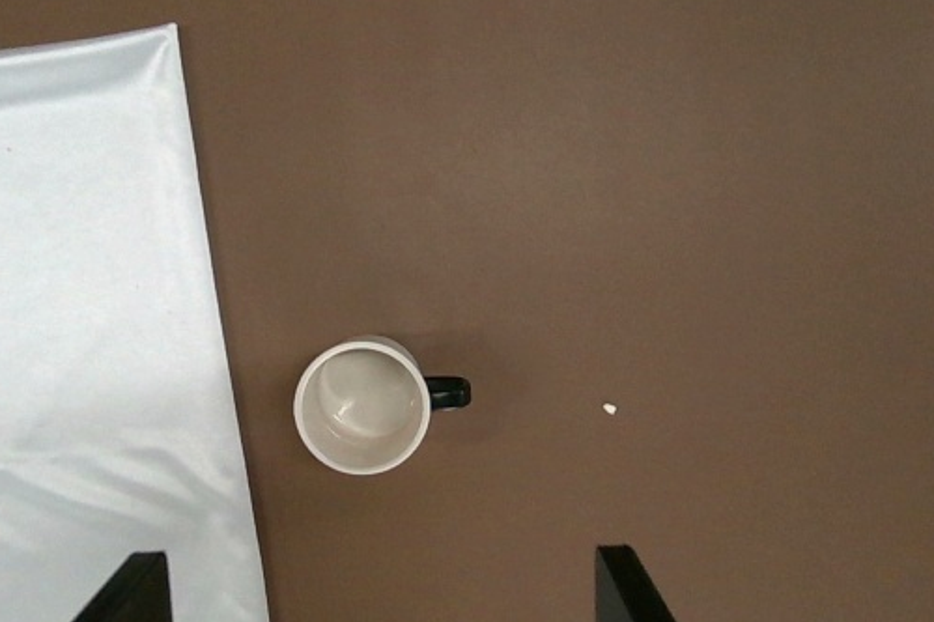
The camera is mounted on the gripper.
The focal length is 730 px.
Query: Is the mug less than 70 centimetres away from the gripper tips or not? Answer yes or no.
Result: Yes
